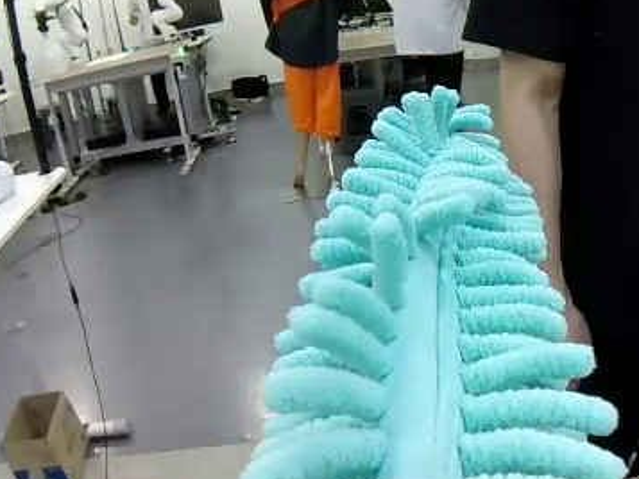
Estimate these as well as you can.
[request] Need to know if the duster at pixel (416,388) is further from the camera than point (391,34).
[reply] no
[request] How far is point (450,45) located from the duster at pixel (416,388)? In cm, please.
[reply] 323.8 centimeters
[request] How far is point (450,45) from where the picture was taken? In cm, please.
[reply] 311.7 centimeters
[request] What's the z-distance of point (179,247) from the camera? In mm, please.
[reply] 3333 millimeters
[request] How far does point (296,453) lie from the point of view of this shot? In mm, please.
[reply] 90 millimeters
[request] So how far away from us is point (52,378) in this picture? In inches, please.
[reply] 94.7 inches
